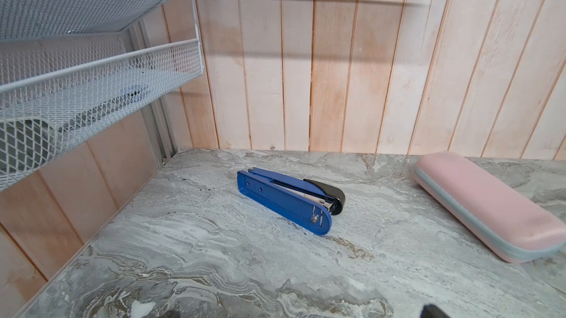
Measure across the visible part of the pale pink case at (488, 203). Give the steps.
Real size ≈ 7.1 cm
Endpoints: (471, 231), (503, 182)
Size in pixels = sqrt((503 - 471)^2 + (231 - 182)^2) = 59 px
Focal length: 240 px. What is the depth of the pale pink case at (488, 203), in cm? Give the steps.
Distance = focal length * real size / size in pixels = 240 * 7.1 / 59 = 28.9 cm
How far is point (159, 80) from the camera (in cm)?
29.8
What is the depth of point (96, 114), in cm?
22.1
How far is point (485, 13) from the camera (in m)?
0.365
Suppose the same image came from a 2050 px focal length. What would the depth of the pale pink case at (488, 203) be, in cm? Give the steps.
Distance = focal length * real size / size in pixels = 2050 * 7.1 / 59 = 246.7 cm
